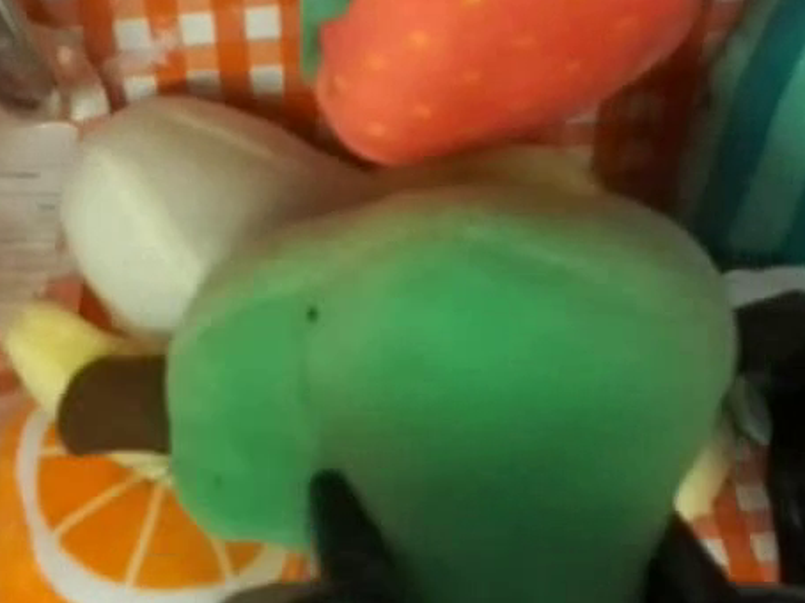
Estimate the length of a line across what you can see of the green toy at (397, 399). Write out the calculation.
Actual size: about 7.0 cm
Endpoints: (182, 316), (674, 506)
Apparent size = sqrt((674 - 182)^2 + (506 - 316)^2) = 527 px
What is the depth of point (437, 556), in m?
0.149
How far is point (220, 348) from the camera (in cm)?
17.5
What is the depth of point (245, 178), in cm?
20.8
